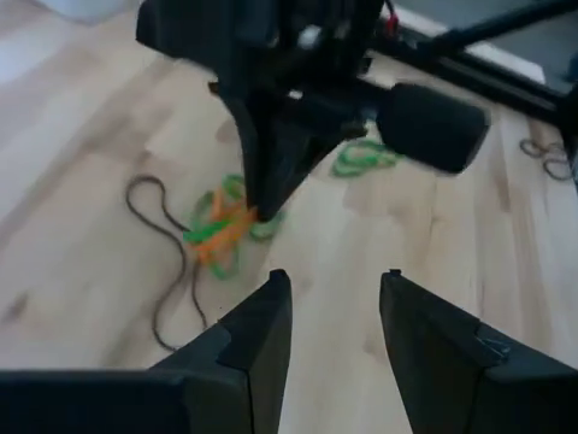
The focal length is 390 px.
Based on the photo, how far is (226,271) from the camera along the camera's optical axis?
28.4 centimetres

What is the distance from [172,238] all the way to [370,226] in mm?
167

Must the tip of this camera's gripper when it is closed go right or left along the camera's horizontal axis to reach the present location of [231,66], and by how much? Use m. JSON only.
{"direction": "left", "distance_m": 0.040}

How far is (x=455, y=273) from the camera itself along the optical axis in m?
0.335

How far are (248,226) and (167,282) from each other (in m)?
0.077

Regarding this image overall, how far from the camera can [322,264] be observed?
308 millimetres

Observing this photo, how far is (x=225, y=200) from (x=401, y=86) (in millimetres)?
194

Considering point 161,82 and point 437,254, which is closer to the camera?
point 437,254

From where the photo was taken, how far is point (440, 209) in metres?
0.380

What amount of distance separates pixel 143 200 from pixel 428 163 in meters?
0.224

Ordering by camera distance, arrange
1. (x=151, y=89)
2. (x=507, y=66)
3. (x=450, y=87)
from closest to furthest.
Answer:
(x=151, y=89), (x=450, y=87), (x=507, y=66)

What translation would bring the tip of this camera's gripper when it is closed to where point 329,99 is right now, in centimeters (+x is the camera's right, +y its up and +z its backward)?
(0.5, 7.5, -7.5)

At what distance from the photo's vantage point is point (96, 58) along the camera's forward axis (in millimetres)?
391

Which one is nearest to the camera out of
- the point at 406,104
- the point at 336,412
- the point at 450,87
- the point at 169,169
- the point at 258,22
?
the point at 258,22

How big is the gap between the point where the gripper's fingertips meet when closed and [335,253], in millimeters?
210

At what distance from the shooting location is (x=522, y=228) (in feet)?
1.288

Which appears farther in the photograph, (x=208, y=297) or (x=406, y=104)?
(x=208, y=297)

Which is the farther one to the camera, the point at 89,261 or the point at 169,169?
the point at 169,169

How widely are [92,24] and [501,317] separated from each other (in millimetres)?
494

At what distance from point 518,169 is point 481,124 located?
0.368 meters

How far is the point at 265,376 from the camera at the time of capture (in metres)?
0.069

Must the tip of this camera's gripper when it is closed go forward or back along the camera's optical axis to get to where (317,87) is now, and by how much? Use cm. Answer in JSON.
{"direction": "forward", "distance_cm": 8.1}

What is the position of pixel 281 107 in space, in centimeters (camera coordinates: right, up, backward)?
(-0.4, 5.5, -19.9)

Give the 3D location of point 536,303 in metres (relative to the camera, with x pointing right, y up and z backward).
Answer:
(0.220, -0.077, -0.336)

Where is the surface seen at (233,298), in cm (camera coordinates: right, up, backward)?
(-3.9, -5.7, -27.3)

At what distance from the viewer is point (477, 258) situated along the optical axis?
352mm

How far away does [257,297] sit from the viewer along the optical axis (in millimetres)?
88
